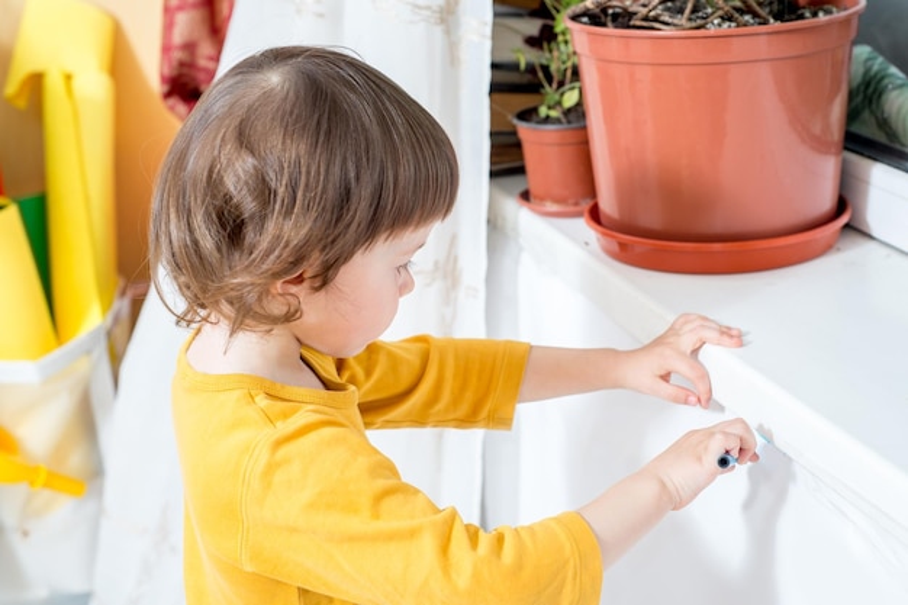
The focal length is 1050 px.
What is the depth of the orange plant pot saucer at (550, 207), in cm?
112.6
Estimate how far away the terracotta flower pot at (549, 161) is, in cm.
112.0
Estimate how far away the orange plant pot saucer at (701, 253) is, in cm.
94.1
